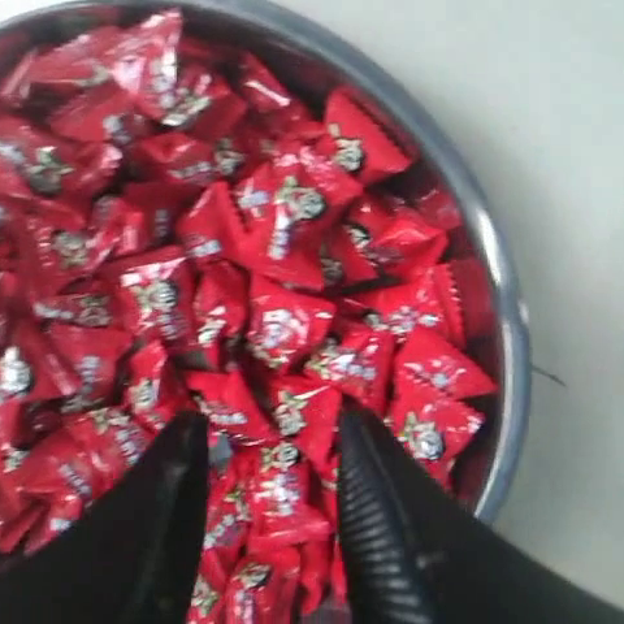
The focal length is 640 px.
Measured at the fingertips, my distance to the bowl at <300, 51> is 115 millimeters.
